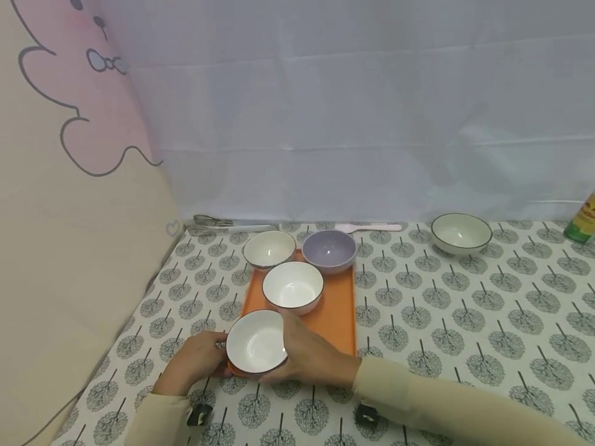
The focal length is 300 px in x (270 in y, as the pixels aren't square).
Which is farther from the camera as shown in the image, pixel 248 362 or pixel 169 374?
pixel 248 362

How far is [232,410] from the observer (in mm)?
454

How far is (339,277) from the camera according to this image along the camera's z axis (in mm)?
610

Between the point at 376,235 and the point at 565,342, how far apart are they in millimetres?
374

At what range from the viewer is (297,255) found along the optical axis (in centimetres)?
63.7

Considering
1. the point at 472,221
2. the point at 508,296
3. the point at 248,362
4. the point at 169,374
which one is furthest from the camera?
the point at 472,221

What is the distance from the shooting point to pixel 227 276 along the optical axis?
0.660 m

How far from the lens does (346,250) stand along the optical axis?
615 mm

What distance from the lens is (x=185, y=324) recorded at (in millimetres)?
580

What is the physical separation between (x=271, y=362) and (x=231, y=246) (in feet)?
1.152

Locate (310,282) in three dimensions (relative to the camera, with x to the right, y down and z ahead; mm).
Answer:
(26, 133, 590)

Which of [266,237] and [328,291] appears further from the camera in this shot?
[266,237]

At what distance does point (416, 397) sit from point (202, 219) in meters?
0.651

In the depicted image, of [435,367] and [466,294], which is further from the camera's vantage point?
[466,294]

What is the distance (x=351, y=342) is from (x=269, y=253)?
0.261 metres

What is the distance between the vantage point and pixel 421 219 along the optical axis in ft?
2.324

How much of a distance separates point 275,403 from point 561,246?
642mm

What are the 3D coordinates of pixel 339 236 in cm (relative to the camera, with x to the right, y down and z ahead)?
(8.8, 3.3, 62.4)

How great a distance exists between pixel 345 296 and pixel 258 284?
6.99 inches

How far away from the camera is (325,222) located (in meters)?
0.755

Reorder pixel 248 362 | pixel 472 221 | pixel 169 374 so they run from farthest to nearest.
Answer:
pixel 472 221 → pixel 248 362 → pixel 169 374

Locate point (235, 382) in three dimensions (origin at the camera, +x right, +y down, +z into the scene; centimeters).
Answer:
(-10.1, 28.9, 48.1)

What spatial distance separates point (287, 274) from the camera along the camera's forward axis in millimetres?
586
